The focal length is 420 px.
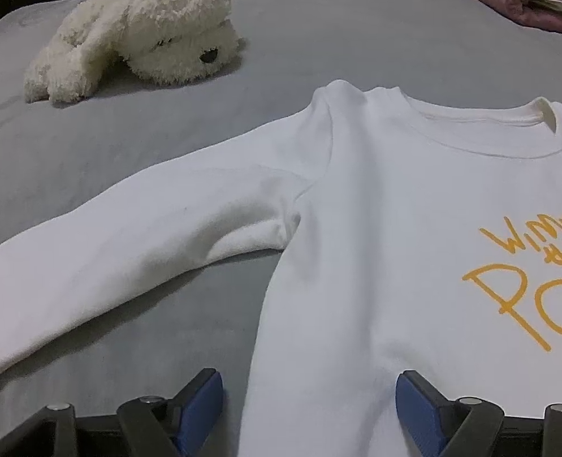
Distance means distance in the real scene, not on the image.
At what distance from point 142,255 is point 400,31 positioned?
492 millimetres

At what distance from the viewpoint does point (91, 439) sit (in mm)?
84

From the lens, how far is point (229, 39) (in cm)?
41.2

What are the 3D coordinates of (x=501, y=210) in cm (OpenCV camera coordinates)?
(12.8, -1.4, 22.2)

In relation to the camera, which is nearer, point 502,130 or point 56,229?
point 56,229

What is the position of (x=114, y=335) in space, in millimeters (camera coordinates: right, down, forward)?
(-76, 46, 175)

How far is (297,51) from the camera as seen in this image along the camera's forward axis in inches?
17.67

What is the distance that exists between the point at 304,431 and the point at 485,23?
28.27 inches

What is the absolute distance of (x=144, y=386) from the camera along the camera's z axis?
0.512ft

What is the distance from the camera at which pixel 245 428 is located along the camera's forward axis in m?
0.135

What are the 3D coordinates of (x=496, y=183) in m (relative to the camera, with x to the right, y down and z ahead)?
(0.134, -0.032, 0.240)

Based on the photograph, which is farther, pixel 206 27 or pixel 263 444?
pixel 206 27

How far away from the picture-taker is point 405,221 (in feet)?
0.712

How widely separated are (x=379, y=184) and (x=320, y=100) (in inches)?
3.08

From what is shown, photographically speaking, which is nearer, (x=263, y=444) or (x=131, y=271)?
(x=263, y=444)

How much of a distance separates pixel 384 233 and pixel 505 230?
0.071m

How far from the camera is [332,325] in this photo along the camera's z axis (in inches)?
6.43

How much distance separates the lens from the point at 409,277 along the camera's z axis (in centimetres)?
18.7

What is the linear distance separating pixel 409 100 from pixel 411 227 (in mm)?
154

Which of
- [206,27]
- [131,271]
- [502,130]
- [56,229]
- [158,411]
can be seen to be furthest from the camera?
[206,27]

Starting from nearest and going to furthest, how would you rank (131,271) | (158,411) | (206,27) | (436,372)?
(158,411) → (436,372) → (131,271) → (206,27)

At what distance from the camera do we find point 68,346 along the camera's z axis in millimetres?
171

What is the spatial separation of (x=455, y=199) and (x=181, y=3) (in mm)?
305
